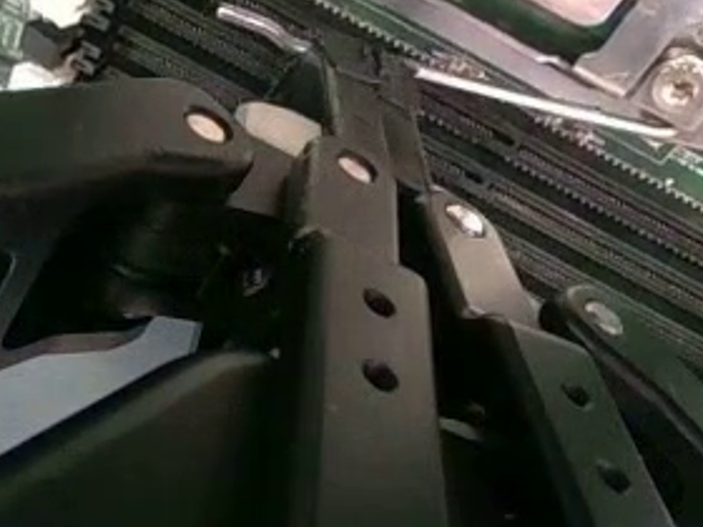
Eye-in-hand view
which of the point at 571,387 and the thin silver lever at 490,89 does the camera see from farther away
Answer:
The thin silver lever at 490,89
Which is farther out, the point at 397,18 or the point at 332,312?
Answer:
The point at 397,18
Say the depth of the point at 684,76.
Answer:
5.9 in
please estimate depth for the point at 239,51
Answer:
6.7 in
Give me the depth of the point at 591,475.
Answer:
3.4 in
What's the depth of the point at 94,430 in this frame?
Answer:
2.9 in
How far is the point at 332,312 from the thin silver lever at 490,89?
Answer:
3.5 in
